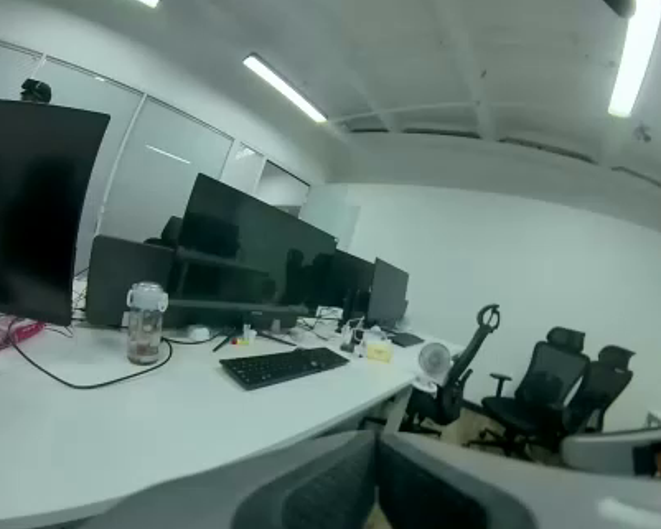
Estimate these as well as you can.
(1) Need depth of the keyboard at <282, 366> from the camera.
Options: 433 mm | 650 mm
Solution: 650 mm
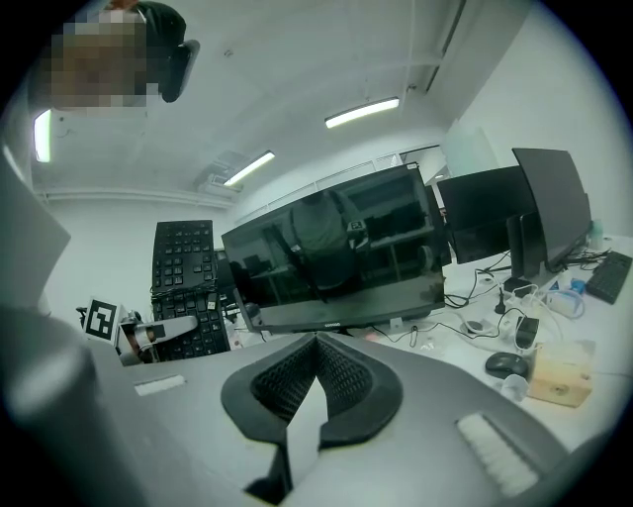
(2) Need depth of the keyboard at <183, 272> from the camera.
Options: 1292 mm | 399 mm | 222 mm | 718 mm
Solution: 222 mm
